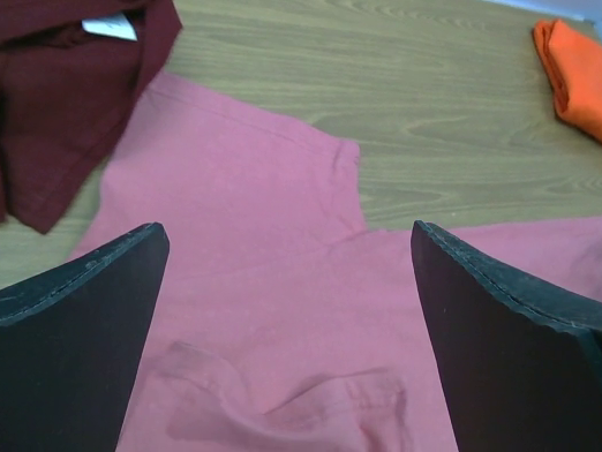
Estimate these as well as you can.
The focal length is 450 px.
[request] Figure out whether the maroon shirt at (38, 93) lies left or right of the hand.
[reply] left
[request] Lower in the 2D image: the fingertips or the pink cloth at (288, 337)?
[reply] the pink cloth at (288, 337)
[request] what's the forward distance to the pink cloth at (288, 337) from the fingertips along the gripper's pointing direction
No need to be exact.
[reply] ~3 centimetres
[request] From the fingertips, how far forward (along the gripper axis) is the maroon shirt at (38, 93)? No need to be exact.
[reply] ~13 centimetres
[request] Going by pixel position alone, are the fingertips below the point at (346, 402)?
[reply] no
